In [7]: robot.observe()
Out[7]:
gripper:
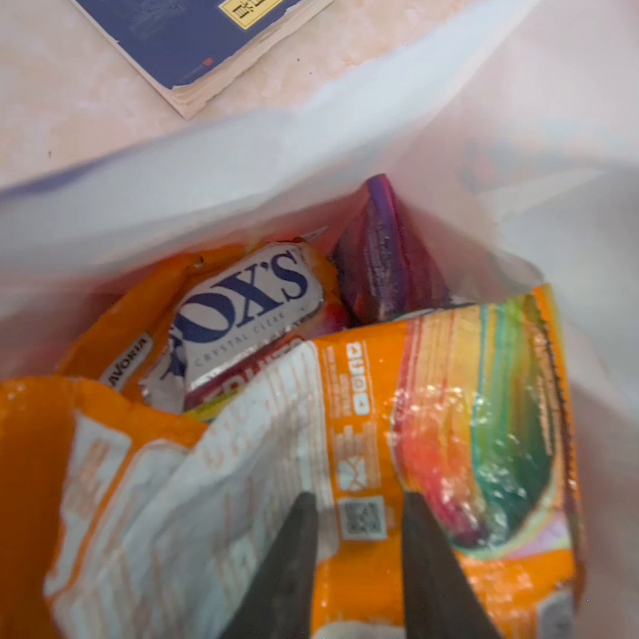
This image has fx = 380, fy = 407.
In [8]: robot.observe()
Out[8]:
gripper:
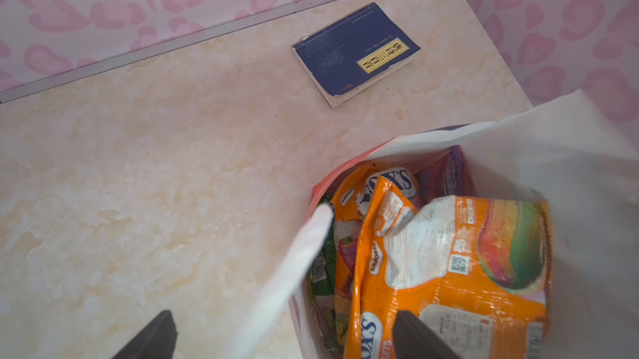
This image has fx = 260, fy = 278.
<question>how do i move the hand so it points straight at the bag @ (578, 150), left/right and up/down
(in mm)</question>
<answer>Right: 182 mm; up: 33 mm.</answer>
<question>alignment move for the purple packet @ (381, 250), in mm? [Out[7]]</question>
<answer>Right: 11 mm; up: 34 mm.</answer>
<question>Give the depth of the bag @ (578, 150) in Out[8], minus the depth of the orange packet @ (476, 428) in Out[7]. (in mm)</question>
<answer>57 mm.</answer>
